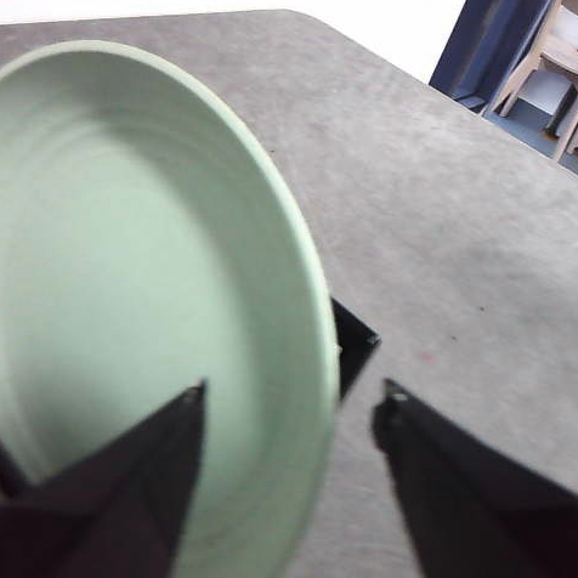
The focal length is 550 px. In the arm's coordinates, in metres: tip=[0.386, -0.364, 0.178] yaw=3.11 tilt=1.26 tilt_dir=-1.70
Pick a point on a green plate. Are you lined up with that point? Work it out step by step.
Green plate: pixel (115, 287)
Spot straight below the gripper: (242, 525)
Gap right in the image ≈ -0.060 m
Gap up in the image ≈ 0.090 m
Image right, in the arm's axes = (cos(yaw), sin(yaw)) = (cos(3.11), sin(3.11)) = (-1.000, 0.032)
Image up, in the arm's axes = (-sin(yaw), cos(yaw)) = (-0.032, -1.000)
Move = gap right * image right + gap up * image up = -0.060 * (-1.000, 0.032) + 0.090 * (-0.032, -1.000) = (0.057, -0.092) m
New position = tip + move = (0.386, -0.364) + (0.057, -0.092) = (0.443, -0.456) m
Distance to move = sqrt(0.057^2 + (-0.092)^2) = 0.108 m
Lined up (within 0.02 m)? 0.108 >= 0.02, so no
